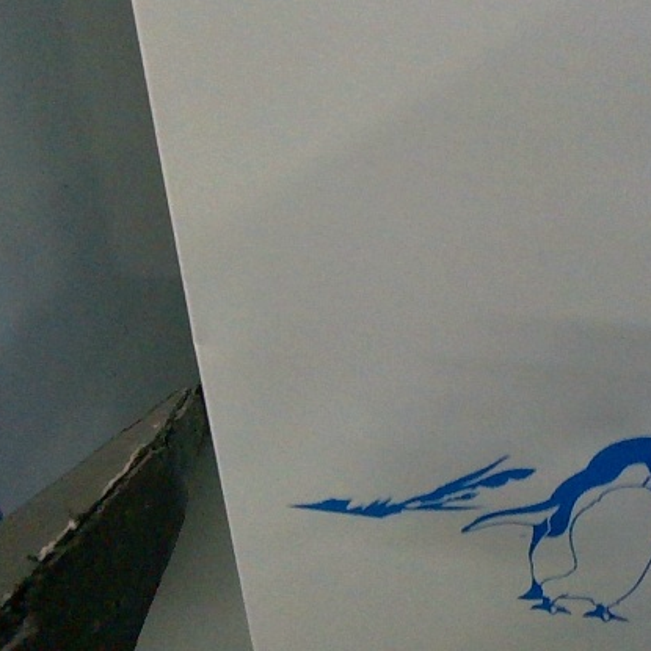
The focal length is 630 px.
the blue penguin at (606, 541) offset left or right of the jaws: 8.5 centimeters to the right
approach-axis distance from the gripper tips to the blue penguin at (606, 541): 10.2 centimeters
